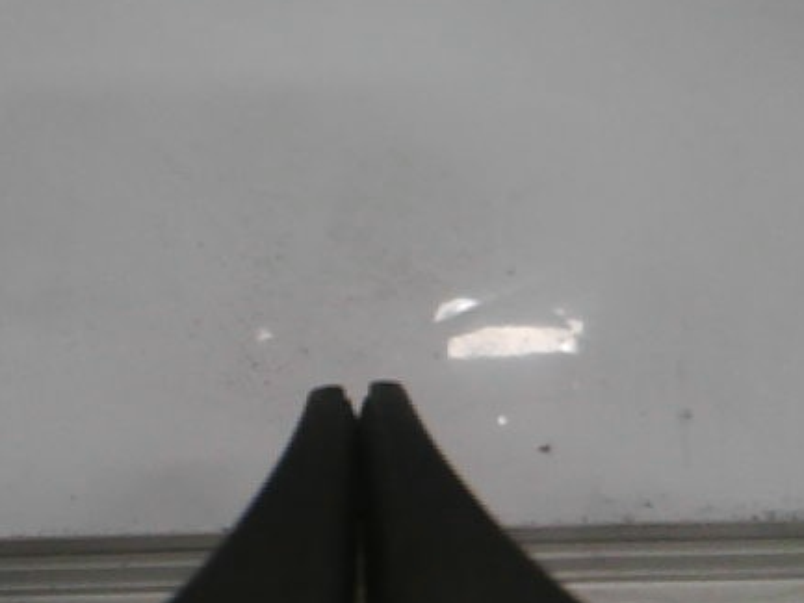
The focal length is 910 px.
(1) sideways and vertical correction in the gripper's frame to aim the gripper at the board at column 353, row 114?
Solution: 0.1 cm to the left and 3.1 cm up
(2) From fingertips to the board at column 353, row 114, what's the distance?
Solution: 6.3 cm
